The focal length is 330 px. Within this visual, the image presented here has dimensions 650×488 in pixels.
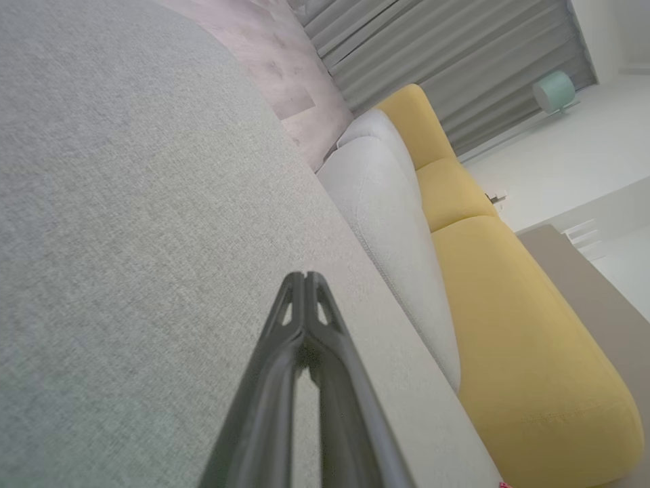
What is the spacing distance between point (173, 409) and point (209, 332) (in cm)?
4.2

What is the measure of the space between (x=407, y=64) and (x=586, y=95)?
1581mm

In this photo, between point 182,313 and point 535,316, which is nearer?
point 182,313

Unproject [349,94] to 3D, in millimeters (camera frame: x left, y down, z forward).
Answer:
(-245, -1515, 3444)

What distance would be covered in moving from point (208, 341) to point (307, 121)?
1902 mm

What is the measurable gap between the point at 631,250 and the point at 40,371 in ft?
7.48

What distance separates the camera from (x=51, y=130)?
150mm

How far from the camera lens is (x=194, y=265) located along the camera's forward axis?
0.605ft

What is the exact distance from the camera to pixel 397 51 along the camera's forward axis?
3.22 m

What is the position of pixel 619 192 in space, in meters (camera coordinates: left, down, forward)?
(-1.469, -0.258, 1.701)

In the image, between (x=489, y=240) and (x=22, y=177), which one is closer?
(x=22, y=177)

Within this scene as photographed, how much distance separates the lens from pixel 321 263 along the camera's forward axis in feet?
1.04

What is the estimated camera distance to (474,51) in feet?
10.31

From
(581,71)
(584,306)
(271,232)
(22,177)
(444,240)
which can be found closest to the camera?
(22,177)

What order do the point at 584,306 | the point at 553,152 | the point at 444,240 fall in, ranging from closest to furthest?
the point at 584,306
the point at 444,240
the point at 553,152

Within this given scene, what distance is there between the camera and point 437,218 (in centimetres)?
181.3

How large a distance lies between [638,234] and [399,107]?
1.71 metres

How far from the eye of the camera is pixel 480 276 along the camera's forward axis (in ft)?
4.05

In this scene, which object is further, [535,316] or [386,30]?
[386,30]

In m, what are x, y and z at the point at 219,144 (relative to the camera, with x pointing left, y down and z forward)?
(0.086, -0.081, 0.267)

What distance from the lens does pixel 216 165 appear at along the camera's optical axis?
24.8 centimetres

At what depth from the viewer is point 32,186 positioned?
13.2 cm

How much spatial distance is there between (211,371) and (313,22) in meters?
3.72
